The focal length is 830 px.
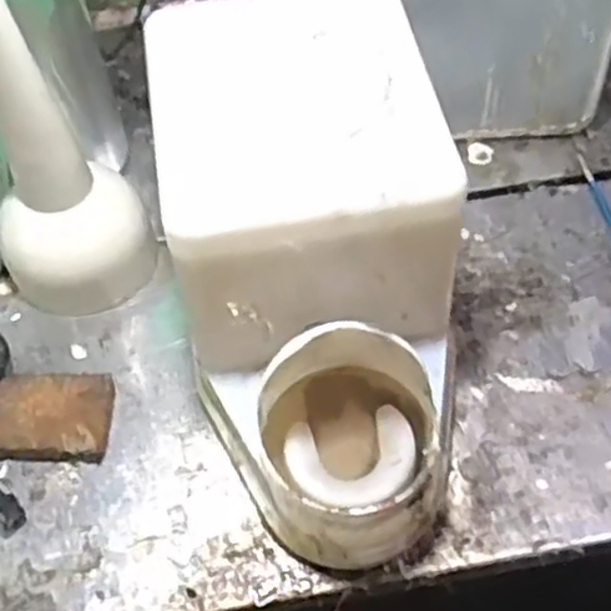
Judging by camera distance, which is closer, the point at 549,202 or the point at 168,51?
the point at 168,51

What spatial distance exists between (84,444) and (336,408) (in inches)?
5.36

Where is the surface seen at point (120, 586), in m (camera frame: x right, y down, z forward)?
(-0.093, 0.142, 0.414)

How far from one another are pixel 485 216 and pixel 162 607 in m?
0.312

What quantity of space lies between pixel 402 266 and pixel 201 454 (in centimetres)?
15.8

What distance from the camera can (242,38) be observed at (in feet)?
1.347

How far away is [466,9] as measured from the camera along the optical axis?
508mm

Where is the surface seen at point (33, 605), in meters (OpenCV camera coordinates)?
(-0.135, 0.149, 0.409)

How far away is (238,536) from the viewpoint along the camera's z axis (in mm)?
425

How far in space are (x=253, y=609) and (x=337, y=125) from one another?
0.238 metres

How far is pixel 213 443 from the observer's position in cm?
45.5

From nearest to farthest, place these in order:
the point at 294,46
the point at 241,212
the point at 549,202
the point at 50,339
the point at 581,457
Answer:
1. the point at 241,212
2. the point at 294,46
3. the point at 581,457
4. the point at 50,339
5. the point at 549,202

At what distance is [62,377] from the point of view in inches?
18.51

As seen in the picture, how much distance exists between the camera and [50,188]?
45.7 centimetres

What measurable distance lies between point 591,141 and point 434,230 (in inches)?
10.45

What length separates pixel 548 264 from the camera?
515 millimetres

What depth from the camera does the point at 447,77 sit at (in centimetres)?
53.9

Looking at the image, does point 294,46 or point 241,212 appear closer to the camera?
point 241,212

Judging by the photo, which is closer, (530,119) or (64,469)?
(64,469)

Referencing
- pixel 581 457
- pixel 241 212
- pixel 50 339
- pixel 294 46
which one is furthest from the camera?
pixel 50 339

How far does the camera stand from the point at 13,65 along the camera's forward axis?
0.401 meters

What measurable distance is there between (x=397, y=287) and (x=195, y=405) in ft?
0.468

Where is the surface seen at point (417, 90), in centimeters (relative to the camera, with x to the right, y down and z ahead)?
(5.1, -9.9, 38.2)
